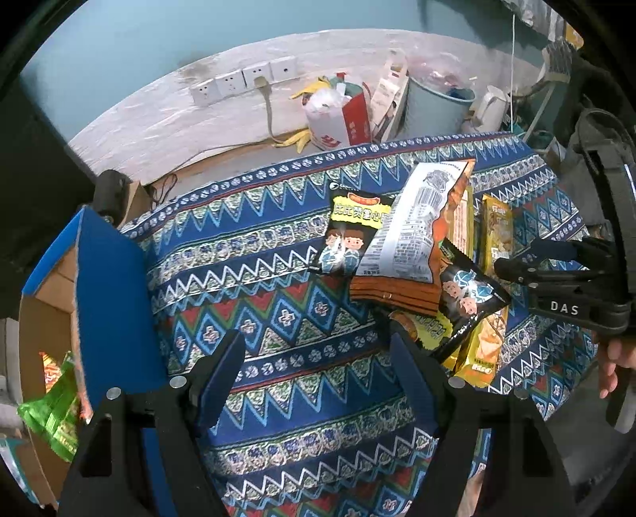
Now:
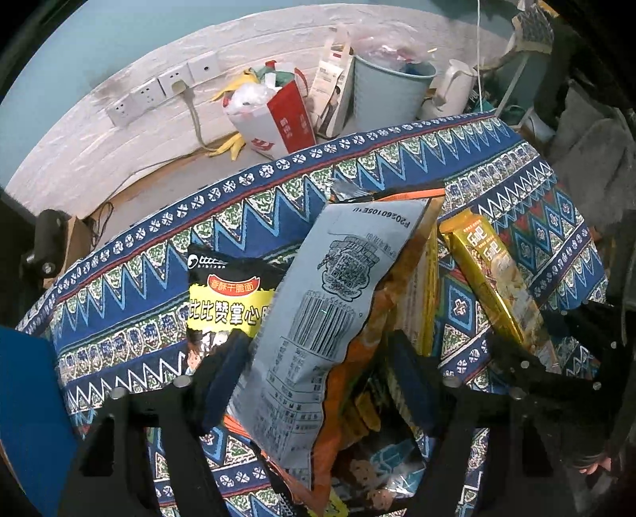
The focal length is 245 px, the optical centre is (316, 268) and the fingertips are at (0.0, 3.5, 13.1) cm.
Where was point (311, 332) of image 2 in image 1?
[426, 199]
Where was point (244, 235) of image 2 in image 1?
[360, 182]
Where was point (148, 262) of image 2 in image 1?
[289, 187]
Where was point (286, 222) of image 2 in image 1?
[385, 179]
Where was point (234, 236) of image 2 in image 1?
[354, 181]
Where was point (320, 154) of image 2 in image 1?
[405, 144]
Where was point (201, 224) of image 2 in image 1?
[332, 170]
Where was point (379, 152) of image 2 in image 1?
[438, 149]
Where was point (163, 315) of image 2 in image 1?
[298, 221]
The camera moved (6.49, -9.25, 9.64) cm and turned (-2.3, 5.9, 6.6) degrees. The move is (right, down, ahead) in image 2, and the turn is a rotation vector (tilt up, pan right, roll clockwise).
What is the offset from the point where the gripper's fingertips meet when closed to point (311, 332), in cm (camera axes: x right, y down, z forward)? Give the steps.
In image 1: (426, 199)
Lens distortion: too large to triangulate
Depth ≈ 8.6 cm
Right of the camera = (x - centre x) · depth / focal length = (311 - 316) · 8.6 / 245 = -0.2 cm
Down from the camera = (y - centre y) · depth / focal length = (332 - 268) · 8.6 / 245 = 2.2 cm
From the fingertips = (right, down, depth) - fingertips = (-0.2, 2.2, 8.6) - (0.0, 3.5, 13.1) = (-0.2, -1.3, -4.5) cm
Between the fingers? no
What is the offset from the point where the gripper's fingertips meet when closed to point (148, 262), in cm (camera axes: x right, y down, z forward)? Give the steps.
In image 1: (289, 187)
Lens distortion: too large to triangulate
Depth ≈ 16.2 cm
Right of the camera ≈ -13.4 cm
Down from the camera ≈ -0.4 cm
From the fingertips = (right, down, depth) - fingertips = (-13.4, -0.4, 16.2) - (0.0, 3.5, 13.1) = (-13.4, -3.9, 3.1) cm
Between the fingers? no
